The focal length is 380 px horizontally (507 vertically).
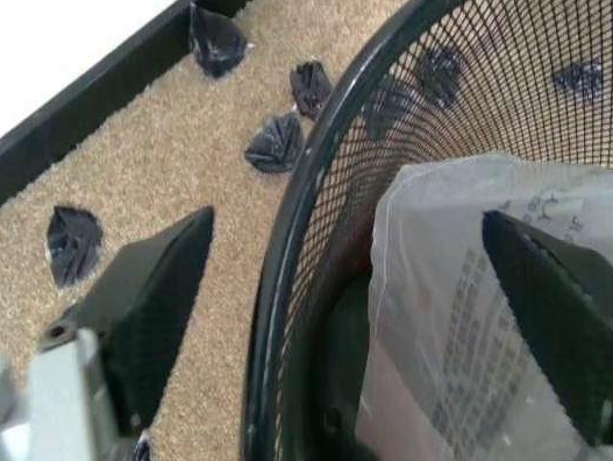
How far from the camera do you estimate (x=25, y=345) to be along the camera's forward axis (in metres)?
0.343

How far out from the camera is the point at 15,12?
10.51 inches

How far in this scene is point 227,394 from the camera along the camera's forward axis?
339 millimetres

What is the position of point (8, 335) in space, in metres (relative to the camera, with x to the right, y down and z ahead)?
(-0.268, 0.071, 0.345)

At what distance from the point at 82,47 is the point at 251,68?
15.6 centimetres

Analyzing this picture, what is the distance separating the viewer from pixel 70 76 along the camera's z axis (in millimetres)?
325

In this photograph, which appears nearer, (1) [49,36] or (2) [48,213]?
(1) [49,36]

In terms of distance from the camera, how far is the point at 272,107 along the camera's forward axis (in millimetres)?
394

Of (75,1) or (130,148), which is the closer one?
(75,1)

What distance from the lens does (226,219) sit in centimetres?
37.0

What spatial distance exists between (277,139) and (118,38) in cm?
15.7

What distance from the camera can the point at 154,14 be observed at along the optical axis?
1.120 feet

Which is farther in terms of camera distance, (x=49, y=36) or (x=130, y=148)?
(x=130, y=148)

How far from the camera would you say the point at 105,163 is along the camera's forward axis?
37.5 cm

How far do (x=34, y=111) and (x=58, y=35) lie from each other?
0.060m

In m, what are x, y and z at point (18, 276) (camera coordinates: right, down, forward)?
(-0.268, 0.032, 0.355)

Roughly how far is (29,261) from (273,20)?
30.2 centimetres

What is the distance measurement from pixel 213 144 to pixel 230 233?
72 millimetres

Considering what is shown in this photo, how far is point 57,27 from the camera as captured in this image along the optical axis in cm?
29.3

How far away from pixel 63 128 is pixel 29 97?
4.2cm

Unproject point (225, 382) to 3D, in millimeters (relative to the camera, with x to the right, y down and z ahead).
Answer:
(-73, 102, 341)
